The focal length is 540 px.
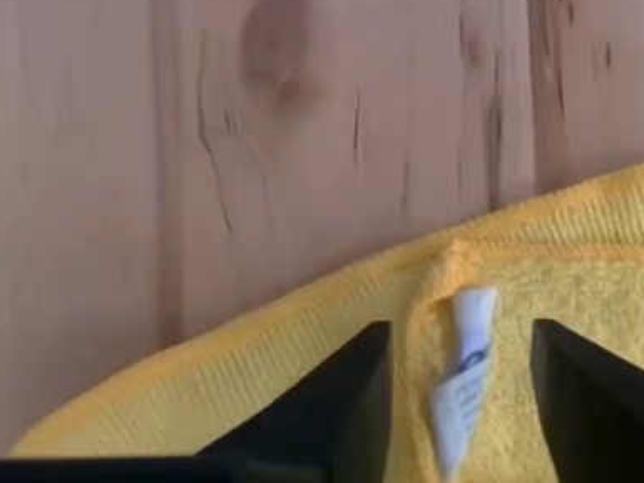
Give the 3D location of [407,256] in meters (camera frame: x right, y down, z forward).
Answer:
(0.022, 0.004, 0.136)

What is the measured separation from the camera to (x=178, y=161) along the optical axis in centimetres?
14.1

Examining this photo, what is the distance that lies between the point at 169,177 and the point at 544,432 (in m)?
0.104

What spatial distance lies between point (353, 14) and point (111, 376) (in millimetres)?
109

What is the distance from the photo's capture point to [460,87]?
0.139m

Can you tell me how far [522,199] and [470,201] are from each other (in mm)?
14

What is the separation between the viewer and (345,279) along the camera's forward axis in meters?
0.137

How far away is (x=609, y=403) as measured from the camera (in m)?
0.066

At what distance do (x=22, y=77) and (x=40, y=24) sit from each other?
0.014 meters

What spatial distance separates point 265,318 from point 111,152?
55 millimetres

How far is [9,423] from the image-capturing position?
0.139m

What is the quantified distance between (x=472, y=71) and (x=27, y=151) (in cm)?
11.2

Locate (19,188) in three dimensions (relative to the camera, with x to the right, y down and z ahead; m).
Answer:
(-0.071, -0.013, 0.143)

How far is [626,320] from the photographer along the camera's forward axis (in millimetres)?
132

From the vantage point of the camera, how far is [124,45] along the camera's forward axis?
0.471ft

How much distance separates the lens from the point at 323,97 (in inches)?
5.53

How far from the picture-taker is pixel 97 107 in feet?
0.469

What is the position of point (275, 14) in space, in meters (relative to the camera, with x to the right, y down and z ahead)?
(-0.011, -0.058, 0.142)
